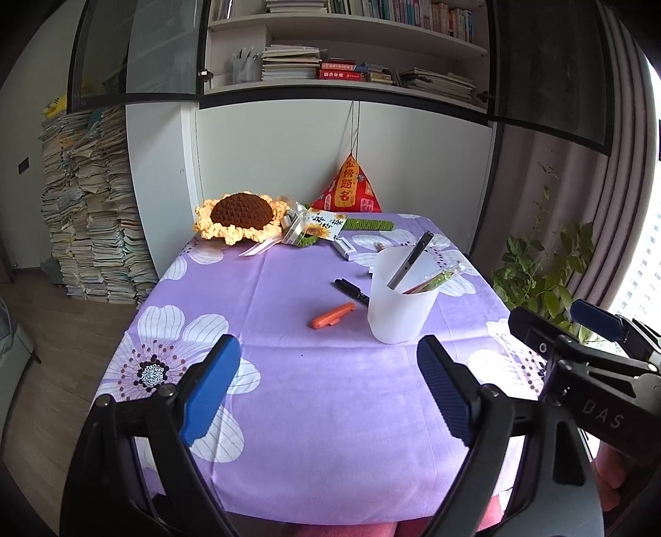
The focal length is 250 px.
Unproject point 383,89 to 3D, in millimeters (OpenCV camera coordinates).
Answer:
(161, -567, 636)

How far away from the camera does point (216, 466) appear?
0.498ft

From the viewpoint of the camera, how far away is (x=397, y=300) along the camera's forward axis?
0.799 feet

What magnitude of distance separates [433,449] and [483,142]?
96.0cm

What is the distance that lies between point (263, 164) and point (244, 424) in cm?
72.7

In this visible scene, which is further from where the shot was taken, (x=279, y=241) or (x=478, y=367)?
(x=279, y=241)

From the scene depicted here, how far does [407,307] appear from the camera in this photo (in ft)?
0.808

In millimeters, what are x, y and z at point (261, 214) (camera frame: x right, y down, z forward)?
(-136, -107, 468)

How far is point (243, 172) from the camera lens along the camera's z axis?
732 millimetres

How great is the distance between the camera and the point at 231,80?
614 mm

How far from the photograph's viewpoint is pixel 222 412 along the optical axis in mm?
201

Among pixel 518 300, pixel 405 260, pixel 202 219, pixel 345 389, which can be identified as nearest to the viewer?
pixel 345 389

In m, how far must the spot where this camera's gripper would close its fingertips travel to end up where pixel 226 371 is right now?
0.057

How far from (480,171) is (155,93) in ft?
3.482

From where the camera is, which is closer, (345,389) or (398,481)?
(398,481)

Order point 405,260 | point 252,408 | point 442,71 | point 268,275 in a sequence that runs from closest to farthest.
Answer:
point 252,408, point 405,260, point 268,275, point 442,71

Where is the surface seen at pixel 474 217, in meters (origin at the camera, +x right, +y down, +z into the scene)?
(0.578, -0.214, 0.901)

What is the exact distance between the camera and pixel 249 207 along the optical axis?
1.504 feet

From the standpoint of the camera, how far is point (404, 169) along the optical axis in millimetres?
779

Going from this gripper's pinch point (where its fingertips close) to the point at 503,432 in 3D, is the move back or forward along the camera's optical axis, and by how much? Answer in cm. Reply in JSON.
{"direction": "back", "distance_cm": 8.2}

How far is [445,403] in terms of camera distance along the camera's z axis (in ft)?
0.258

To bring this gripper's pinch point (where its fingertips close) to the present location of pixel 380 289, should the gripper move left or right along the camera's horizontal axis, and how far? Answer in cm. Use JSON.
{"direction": "right", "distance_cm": 4.9}

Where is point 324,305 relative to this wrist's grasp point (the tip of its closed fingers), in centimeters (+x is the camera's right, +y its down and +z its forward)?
(-1.0, 1.3, 21.4)

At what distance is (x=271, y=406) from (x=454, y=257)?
0.430 m

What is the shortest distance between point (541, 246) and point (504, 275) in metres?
0.162

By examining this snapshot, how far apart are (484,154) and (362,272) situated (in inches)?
29.80
